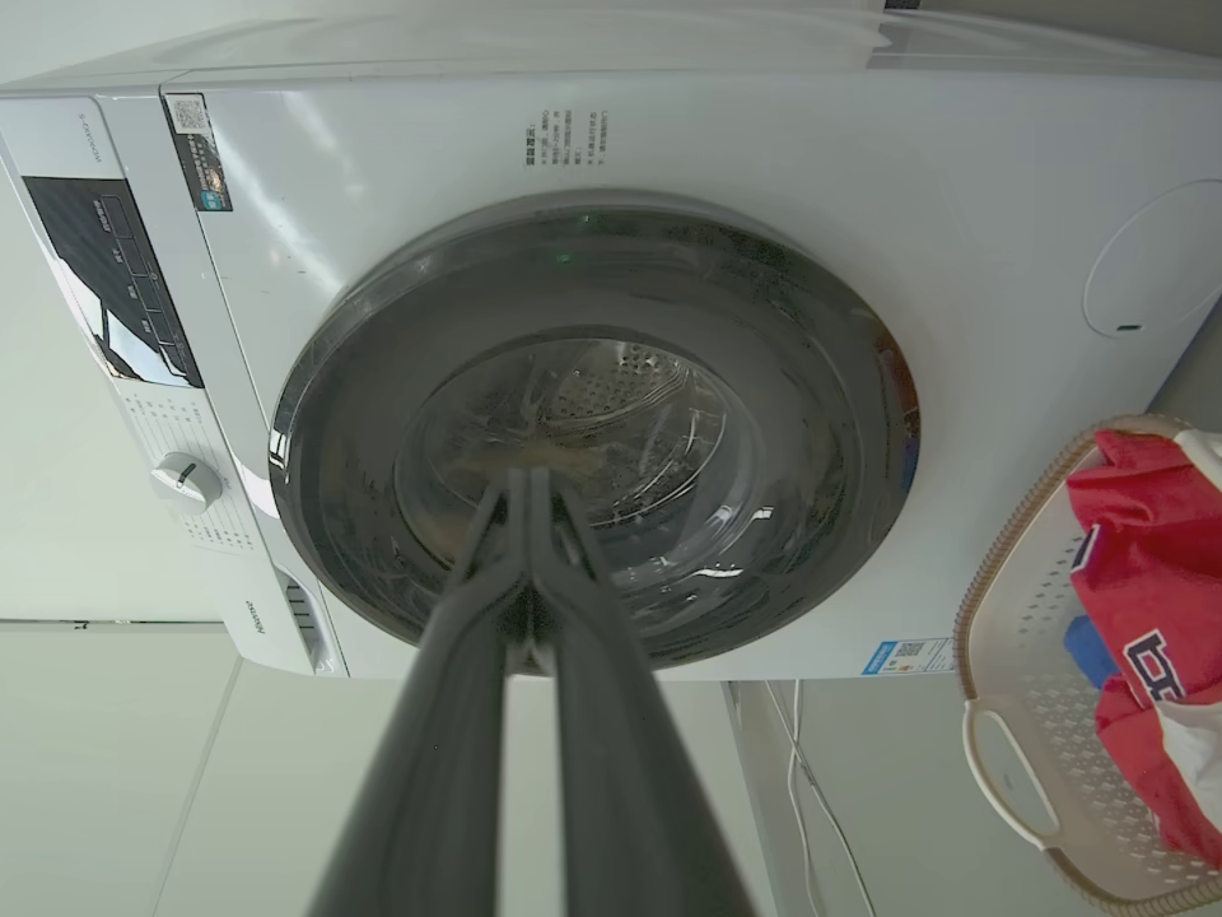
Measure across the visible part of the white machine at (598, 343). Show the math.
True span ≈ 81.5 cm
Edges: (90, 342), (1186, 346)
Span in the image = √((1186 - 90)² + (346 - 342)²) = 1096 px
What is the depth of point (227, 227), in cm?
39.2
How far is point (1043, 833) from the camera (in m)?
0.435
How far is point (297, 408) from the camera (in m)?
0.417
